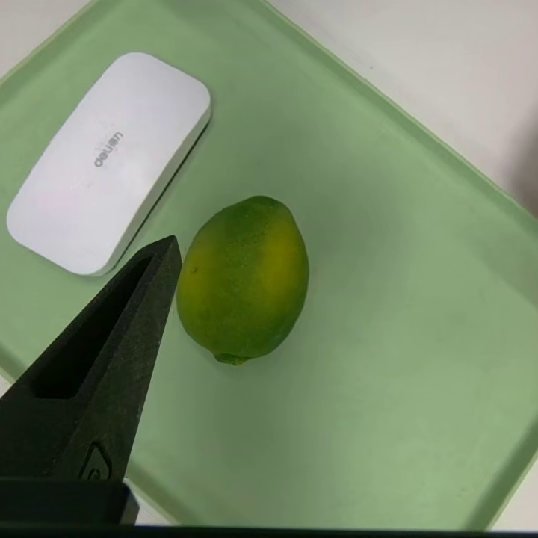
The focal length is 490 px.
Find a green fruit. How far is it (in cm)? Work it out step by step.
Location: (243, 282)
Endpoints: (222, 362), (267, 197)
Size in pixels = √((267 - 222)² + (362 - 197)²) = 171 px
Physical size ≈ 8.5 cm
Distance = focal length · physical size / size in pixels = 490 · 8.5 / 171 = 24.4 cm
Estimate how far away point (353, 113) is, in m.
0.315
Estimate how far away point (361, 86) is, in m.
0.312
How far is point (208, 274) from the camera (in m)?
0.224
